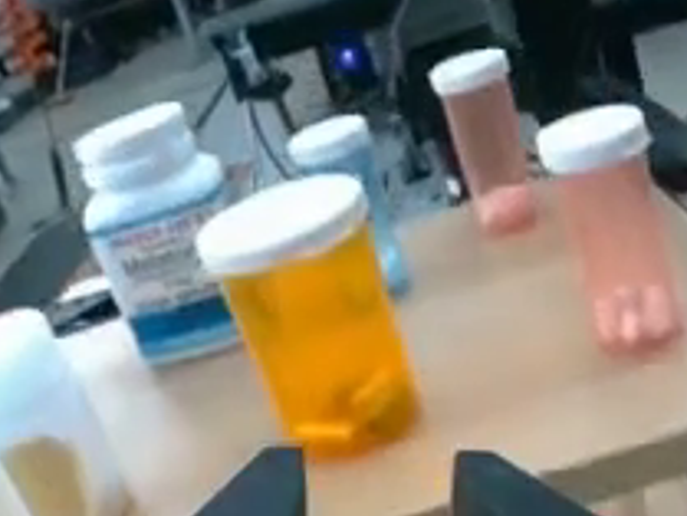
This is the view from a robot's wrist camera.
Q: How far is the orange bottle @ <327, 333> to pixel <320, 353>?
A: Approx. 0.7cm.
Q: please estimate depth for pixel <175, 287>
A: Approx. 38.6cm.
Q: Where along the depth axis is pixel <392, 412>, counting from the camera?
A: Approx. 31.7cm.
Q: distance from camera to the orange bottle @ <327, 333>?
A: Approx. 29.7cm.
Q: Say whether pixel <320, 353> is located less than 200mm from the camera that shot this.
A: No.
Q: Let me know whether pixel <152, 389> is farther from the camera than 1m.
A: No.
